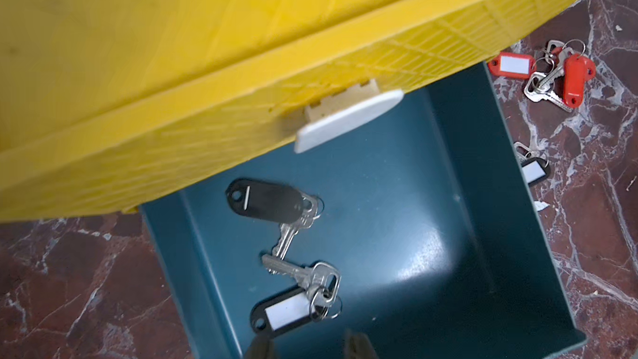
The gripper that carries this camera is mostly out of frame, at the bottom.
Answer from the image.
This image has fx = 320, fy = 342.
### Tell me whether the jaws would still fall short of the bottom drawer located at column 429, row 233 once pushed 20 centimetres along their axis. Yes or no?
No

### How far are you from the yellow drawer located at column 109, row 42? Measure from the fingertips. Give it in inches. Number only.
3.6

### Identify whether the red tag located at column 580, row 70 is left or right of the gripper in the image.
right

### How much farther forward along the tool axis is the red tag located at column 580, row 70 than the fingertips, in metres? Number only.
0.260

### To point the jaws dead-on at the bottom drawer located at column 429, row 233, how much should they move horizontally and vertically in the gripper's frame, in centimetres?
8.3 right, 4.6 down

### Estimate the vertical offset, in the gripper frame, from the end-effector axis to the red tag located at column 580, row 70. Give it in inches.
1.2 up

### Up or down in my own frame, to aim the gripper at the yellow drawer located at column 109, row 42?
up

